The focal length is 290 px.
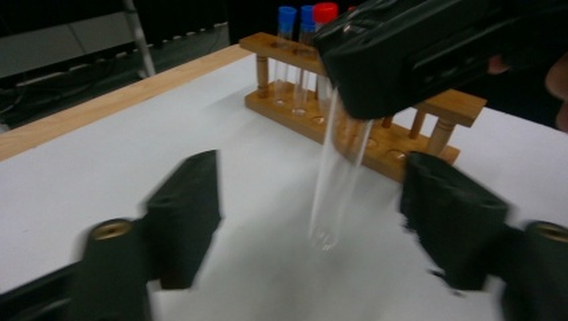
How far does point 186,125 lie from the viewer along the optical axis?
343 mm

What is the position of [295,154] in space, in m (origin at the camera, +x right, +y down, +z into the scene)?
(0.012, -0.007, 0.305)

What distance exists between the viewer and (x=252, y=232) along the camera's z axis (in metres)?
0.23

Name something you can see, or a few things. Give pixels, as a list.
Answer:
- wooden rack (378, 127)

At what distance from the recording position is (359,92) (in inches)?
3.16

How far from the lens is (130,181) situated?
0.28 metres

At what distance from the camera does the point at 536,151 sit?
0.31 m

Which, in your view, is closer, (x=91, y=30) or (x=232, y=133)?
(x=232, y=133)

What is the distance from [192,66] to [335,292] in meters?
0.45

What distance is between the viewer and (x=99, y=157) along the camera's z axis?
299 mm

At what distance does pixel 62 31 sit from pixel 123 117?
55.70 inches

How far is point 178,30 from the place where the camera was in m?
2.20

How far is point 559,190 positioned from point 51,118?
0.59 metres

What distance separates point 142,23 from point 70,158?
206.0 cm

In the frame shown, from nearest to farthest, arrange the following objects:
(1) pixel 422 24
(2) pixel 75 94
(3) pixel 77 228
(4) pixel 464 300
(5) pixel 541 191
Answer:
(1) pixel 422 24
(4) pixel 464 300
(3) pixel 77 228
(5) pixel 541 191
(2) pixel 75 94

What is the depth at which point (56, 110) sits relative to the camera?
1.51 meters

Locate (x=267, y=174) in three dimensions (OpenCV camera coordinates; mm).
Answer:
(-16, 13, 282)

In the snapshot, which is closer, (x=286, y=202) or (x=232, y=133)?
(x=286, y=202)
